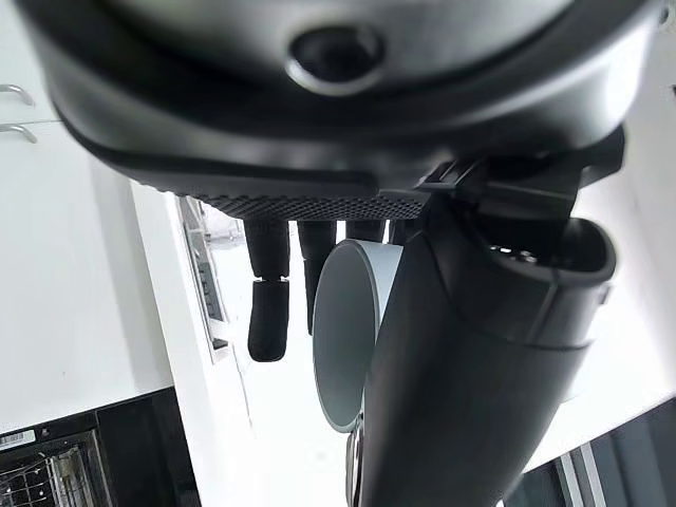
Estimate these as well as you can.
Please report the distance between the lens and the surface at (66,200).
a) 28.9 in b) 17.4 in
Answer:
b
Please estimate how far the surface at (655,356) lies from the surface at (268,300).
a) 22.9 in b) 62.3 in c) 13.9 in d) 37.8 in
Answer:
b
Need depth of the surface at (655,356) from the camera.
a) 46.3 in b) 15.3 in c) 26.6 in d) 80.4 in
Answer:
a
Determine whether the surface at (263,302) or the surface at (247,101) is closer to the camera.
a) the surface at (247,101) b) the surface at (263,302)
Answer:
a
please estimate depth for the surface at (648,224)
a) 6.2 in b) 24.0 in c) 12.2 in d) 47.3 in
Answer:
d
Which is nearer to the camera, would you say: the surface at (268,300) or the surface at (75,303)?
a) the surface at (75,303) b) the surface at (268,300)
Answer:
b
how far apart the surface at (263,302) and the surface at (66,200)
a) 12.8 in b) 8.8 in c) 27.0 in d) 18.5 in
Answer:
d
